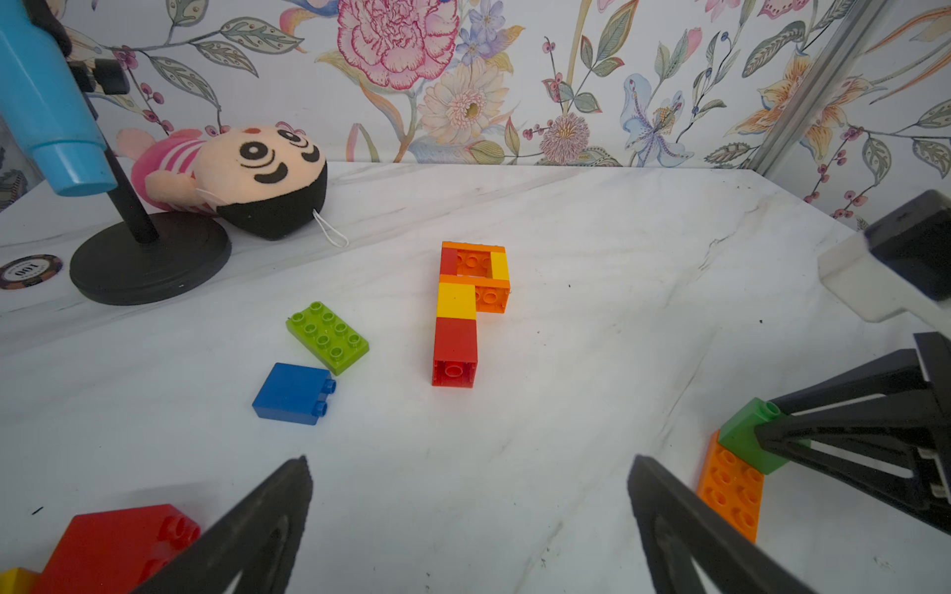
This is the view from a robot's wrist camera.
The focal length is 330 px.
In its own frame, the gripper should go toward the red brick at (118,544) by 15.7 cm left and 7.4 cm down.
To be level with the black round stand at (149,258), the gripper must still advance 20.4 cm.
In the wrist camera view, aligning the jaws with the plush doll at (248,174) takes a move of 19.2 cm left and 4.1 cm up.
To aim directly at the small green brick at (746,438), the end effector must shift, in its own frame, down.
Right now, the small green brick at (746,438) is 22.0 cm from the gripper tips.
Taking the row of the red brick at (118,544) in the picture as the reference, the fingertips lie above it.
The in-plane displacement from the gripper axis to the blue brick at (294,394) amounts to 11.7 cm left and 6.9 cm down.
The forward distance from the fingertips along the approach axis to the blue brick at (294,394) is 10.5 cm.
